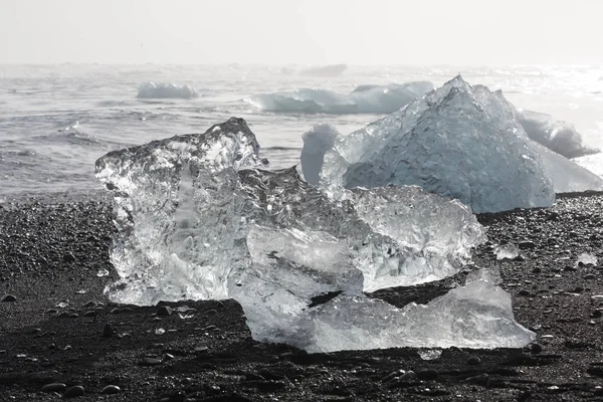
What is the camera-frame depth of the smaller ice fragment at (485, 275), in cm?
389.4
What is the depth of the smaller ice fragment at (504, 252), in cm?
527.7
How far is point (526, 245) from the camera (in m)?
5.55
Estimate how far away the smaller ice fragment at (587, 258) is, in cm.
495.3
